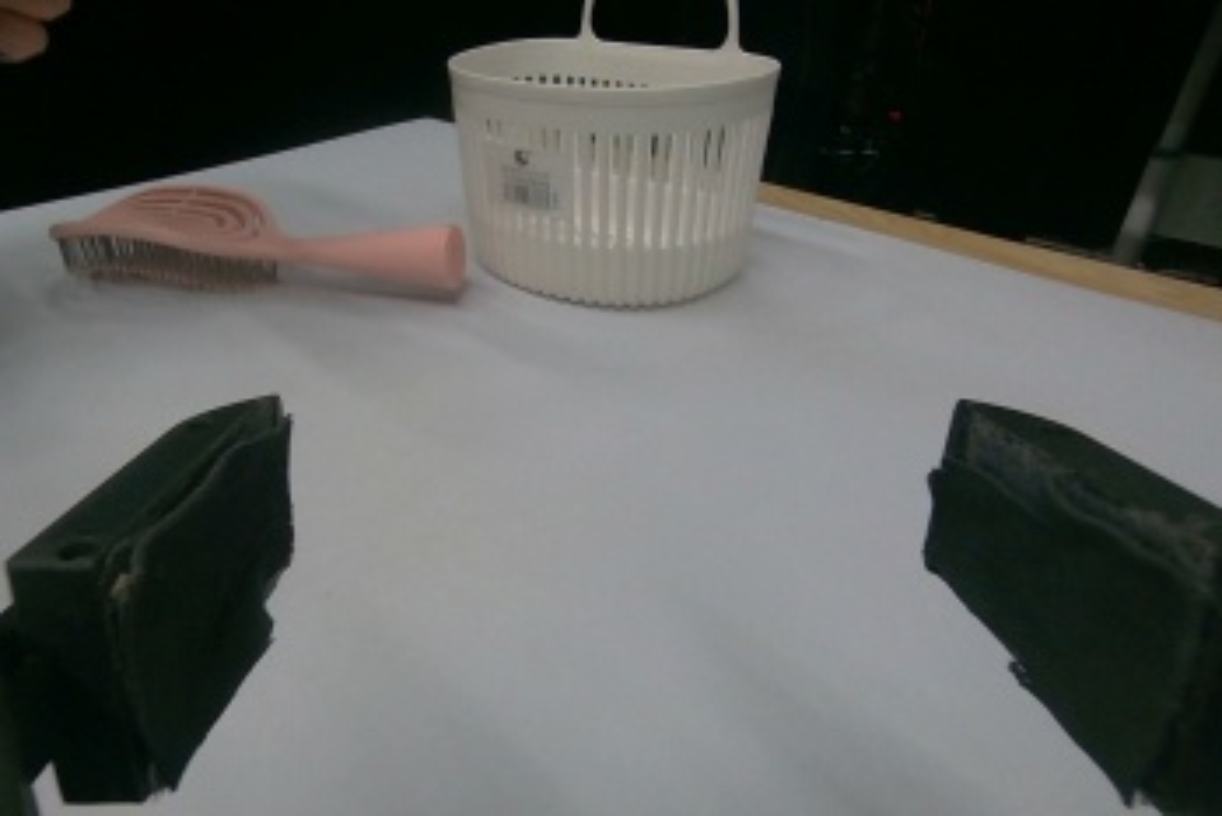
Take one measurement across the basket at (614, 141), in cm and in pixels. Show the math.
Actual span ≈ 14.0 cm
Edge pixels: (460, 141), (765, 141)
Span in pixels = 765 - 460 = 305 px
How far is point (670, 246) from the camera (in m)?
0.344
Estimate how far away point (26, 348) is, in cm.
34.8
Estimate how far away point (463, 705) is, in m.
0.185
